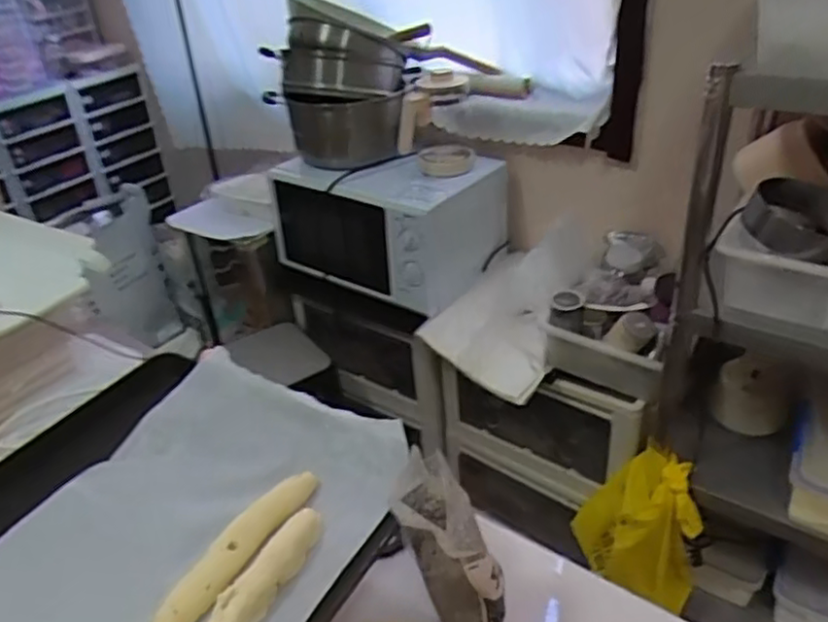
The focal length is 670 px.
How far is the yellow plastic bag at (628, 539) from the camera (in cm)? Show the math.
Endpoints: (675, 454), (609, 581)
Real size: about 27.8 cm
Apparent size = sqrt((675 - 609)^2 + (581 - 454)^2) = 143 px
Depth = focal length * real size / apparent size = 670 * 27.8 / 143 = 130.3 cm
